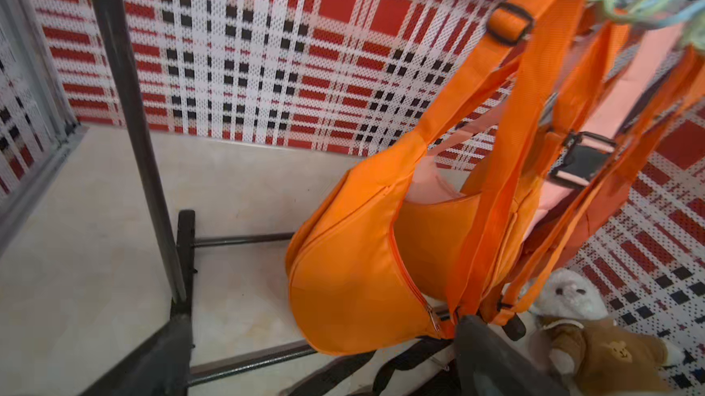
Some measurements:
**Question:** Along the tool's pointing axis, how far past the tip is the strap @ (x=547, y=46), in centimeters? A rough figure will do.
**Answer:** 16 cm

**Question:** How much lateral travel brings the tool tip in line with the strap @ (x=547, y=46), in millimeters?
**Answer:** 168 mm right

